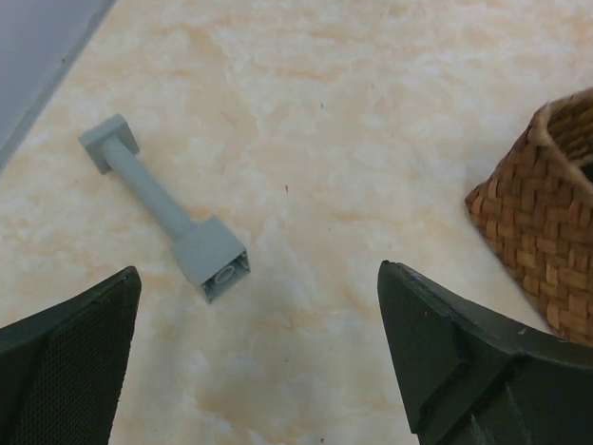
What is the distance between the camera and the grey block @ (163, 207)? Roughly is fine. 235mm
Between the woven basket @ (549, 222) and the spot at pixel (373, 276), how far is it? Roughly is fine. 91mm
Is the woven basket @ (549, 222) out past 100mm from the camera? yep
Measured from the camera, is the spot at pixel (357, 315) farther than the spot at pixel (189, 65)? nope
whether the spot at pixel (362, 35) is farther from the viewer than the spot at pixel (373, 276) yep
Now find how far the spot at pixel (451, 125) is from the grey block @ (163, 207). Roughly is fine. 210mm
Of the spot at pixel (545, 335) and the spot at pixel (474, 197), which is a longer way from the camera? the spot at pixel (474, 197)
